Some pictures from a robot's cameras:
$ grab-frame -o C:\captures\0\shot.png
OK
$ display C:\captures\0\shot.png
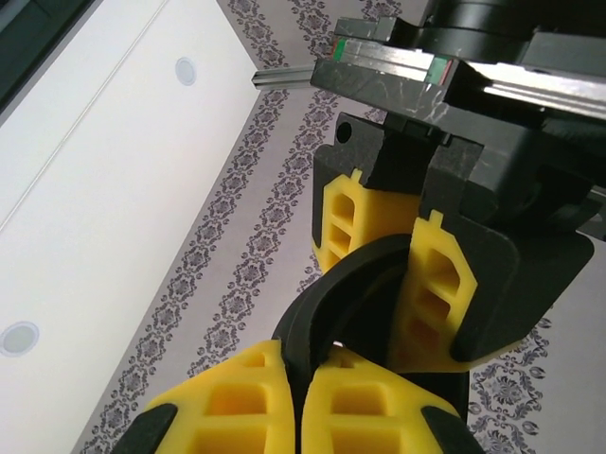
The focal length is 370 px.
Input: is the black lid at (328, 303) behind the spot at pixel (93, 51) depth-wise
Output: No
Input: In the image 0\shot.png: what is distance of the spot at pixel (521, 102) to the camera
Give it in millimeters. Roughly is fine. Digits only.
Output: 78
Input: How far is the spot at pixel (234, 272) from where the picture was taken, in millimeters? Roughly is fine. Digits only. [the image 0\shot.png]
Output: 683
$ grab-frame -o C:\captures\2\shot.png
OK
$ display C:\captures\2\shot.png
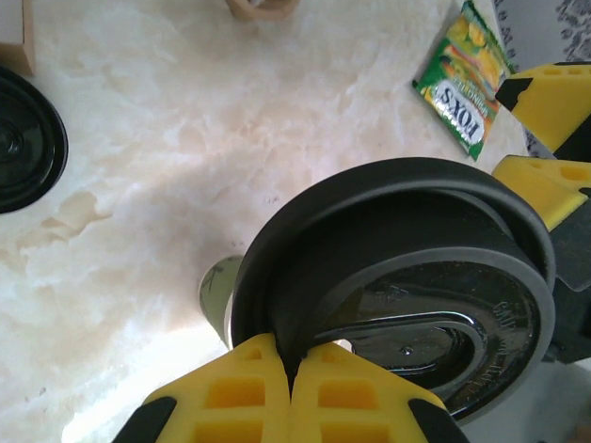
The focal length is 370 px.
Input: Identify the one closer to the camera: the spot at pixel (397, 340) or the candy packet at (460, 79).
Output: spot at pixel (397, 340)
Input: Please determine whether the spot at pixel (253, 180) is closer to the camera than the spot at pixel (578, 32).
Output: Yes
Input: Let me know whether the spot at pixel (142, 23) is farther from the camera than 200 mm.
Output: Yes
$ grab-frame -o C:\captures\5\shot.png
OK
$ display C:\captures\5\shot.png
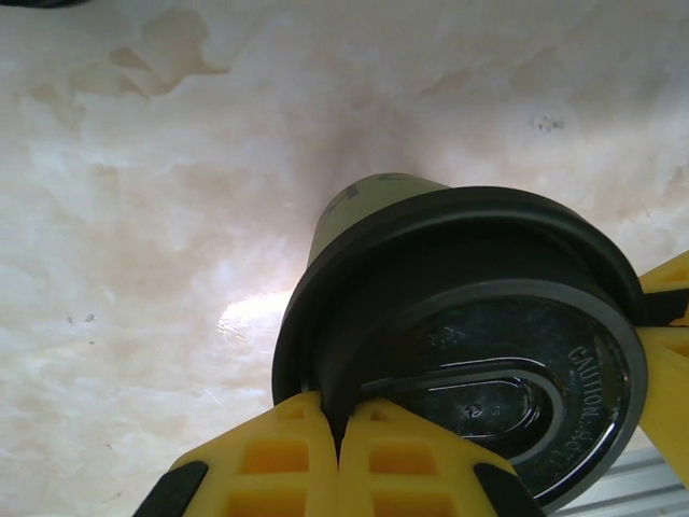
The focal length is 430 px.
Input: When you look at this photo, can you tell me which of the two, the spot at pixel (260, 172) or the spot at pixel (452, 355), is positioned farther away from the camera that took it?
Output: spot at pixel (260, 172)
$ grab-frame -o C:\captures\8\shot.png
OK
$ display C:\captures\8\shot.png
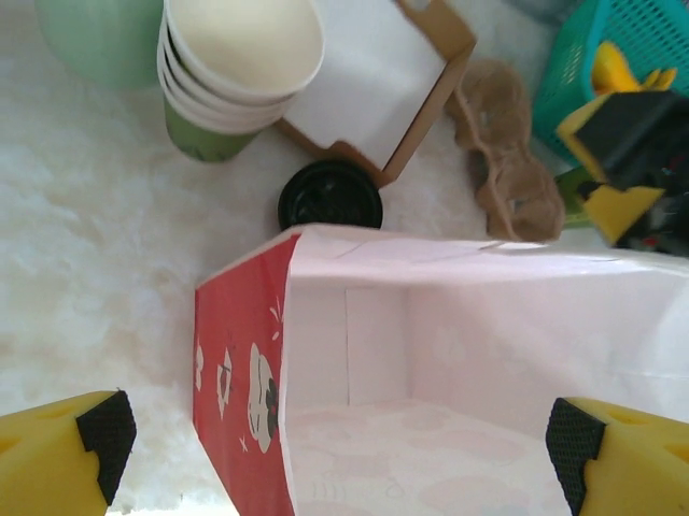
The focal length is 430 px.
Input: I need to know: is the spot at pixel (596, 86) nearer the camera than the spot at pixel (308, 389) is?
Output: No
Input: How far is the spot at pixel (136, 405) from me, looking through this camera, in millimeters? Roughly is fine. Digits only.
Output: 318
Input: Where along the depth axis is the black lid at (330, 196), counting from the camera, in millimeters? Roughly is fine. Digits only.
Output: 384
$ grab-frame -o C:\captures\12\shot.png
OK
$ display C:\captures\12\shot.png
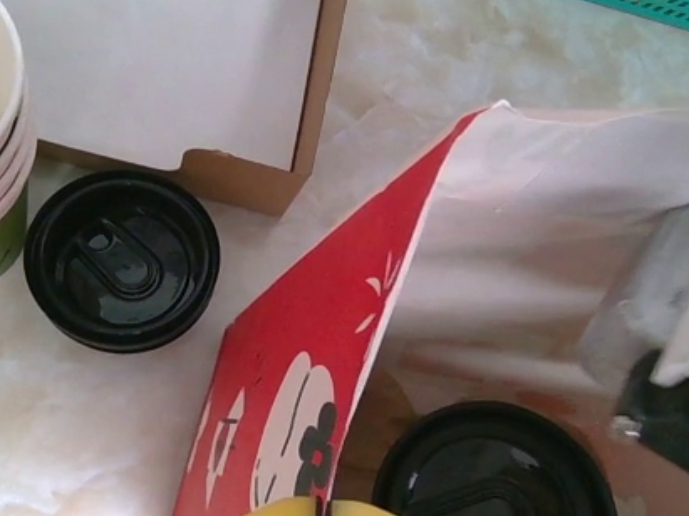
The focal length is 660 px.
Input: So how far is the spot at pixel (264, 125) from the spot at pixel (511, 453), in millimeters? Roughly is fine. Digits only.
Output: 232
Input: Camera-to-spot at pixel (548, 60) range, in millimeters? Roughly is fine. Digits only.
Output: 490
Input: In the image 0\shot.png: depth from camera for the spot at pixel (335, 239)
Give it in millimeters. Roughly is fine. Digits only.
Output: 129
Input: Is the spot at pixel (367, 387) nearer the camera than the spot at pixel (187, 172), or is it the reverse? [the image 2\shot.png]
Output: spot at pixel (367, 387)
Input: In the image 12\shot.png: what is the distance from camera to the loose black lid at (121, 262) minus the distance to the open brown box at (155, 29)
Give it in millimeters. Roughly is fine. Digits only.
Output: -53
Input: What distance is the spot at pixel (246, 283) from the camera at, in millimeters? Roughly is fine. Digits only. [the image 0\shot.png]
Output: 659
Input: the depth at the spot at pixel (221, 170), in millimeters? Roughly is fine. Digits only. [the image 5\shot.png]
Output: 184
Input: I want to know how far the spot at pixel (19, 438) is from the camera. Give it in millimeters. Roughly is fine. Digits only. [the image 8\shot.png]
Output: 71
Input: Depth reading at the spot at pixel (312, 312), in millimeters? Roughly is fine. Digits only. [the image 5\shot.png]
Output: 88
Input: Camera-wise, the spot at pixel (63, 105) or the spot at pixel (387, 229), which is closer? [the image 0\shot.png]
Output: spot at pixel (387, 229)
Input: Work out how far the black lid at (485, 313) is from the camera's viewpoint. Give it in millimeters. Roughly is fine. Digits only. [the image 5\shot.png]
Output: 81
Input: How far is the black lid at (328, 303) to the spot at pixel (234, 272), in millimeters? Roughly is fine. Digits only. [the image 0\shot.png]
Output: 607
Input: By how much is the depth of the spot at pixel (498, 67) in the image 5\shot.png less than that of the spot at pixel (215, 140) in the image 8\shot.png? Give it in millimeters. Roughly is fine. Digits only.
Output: 117
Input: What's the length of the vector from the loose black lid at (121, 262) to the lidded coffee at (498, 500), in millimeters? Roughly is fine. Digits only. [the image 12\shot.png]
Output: 206
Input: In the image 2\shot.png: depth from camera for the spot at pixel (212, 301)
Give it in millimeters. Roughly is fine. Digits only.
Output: 276
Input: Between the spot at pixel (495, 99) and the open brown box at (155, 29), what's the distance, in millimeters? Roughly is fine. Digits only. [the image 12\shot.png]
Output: 229
